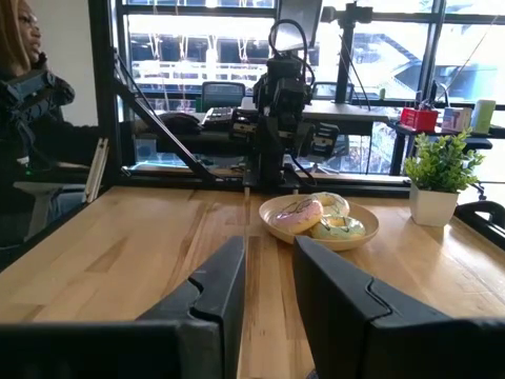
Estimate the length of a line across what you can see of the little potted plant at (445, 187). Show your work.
Actual span ≈ 15.3 cm
Endpoints: (442, 137), (448, 222)
Span in pixels = √((448 − 442)² + (222 − 137)²) = 85 px
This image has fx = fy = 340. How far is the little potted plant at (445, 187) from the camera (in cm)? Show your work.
Distance = focal length × actual span ÷ span in pixels = 340 × 15.3 ÷ 85 = 61.2 cm
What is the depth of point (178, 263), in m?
0.474
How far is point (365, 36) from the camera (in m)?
3.195
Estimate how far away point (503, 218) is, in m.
0.631
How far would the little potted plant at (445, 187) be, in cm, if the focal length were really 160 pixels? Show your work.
Distance = focal length × actual span ÷ span in pixels = 160 × 15.3 ÷ 85 = 28.8 cm
